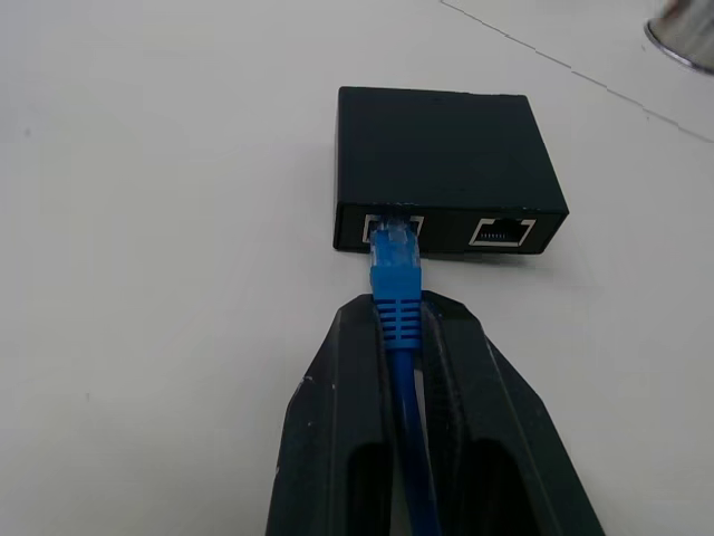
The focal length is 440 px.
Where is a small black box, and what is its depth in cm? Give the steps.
Location: (457, 162)
Opposite edges: (337, 168), (556, 179)
Apparent size = sqrt((556 - 337)**2 + (179 - 168)**2) = 219 px
Physical size ~ 5.5 cm
Depth = focal length * physical size / apparent size = 440 * 5.5 / 219 = 11.1 cm
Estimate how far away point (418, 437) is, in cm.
8.1
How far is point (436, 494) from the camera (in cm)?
6.8
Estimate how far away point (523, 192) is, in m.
0.107
